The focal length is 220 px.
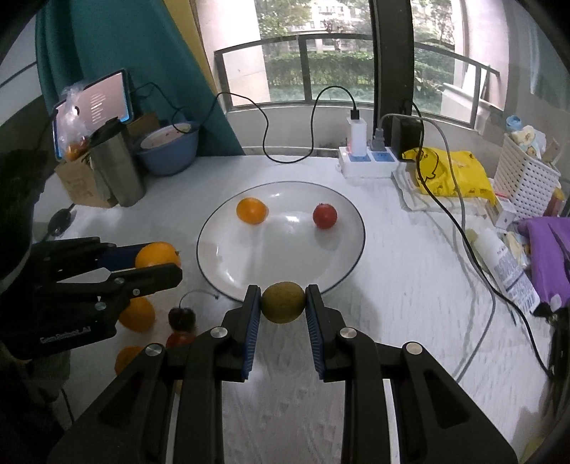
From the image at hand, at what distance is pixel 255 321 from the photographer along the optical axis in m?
0.10

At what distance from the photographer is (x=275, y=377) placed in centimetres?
14.8

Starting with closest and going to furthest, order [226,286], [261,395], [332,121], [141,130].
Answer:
[261,395]
[226,286]
[141,130]
[332,121]

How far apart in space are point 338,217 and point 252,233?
10.3 cm

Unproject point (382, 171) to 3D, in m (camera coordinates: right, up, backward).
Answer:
(0.159, 0.098, -0.312)

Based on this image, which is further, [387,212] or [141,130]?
[141,130]

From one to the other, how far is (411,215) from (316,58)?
5.772 feet

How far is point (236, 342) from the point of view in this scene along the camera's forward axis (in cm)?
7.4

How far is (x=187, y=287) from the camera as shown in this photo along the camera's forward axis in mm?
219

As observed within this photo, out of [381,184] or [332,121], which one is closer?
[381,184]

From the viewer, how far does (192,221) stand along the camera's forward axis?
29.9 centimetres

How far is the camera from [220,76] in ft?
5.16

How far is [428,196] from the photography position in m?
0.24

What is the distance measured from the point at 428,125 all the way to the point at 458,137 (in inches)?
12.18

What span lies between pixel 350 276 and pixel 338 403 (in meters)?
0.12

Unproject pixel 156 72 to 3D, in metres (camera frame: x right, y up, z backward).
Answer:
(-0.308, 0.392, -0.362)

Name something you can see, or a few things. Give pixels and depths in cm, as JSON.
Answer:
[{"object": "greenish fruit", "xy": [283, 302], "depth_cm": 10.9}]

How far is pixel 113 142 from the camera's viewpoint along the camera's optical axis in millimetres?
265
